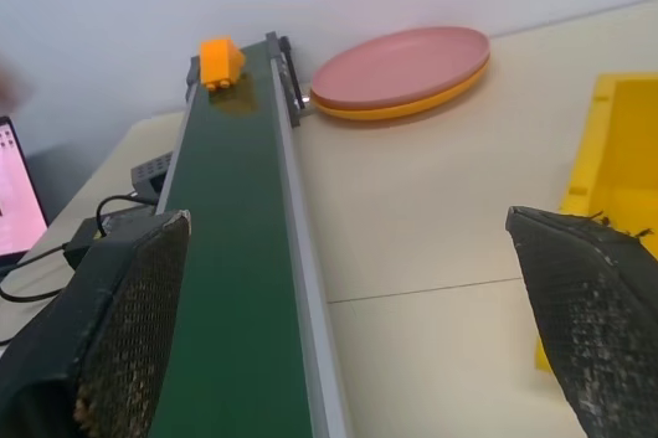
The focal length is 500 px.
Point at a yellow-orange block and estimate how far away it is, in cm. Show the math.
Pixel: (220, 57)
Edges: (222, 37), (222, 87)
Apparent span = 87 - 37 = 50 px
True span: about 5.9 cm
Depth = focal length * true span / apparent span = 500 * 5.9 / 50 = 59.0 cm
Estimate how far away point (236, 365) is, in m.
0.221
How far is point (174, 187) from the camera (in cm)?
39.3
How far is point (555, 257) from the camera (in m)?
0.084
